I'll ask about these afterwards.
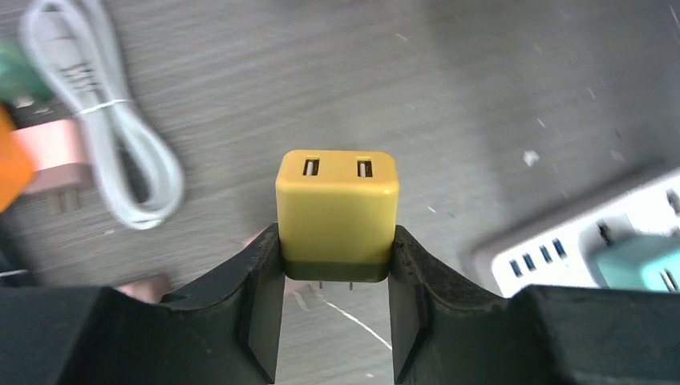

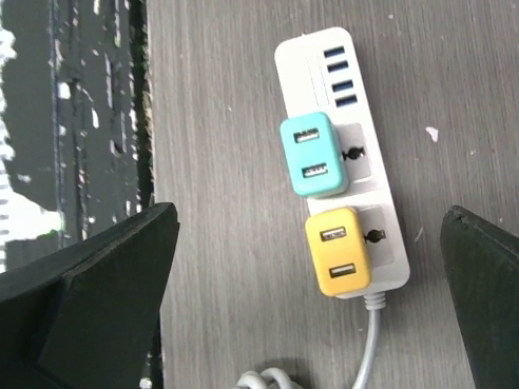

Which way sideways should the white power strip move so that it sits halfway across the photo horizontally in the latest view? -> left
